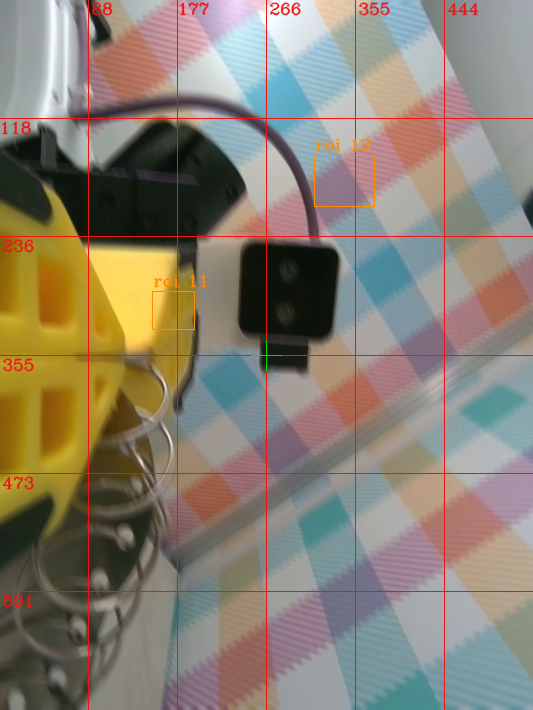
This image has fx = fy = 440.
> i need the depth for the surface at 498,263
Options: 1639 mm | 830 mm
830 mm
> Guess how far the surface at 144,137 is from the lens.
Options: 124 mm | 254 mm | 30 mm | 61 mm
254 mm
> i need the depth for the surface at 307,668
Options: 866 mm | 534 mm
534 mm
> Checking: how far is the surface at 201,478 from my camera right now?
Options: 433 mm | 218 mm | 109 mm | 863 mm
863 mm
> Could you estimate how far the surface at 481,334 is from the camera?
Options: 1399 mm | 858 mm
858 mm
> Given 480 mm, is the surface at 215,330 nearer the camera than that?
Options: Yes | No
Yes
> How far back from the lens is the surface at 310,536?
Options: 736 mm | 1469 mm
736 mm
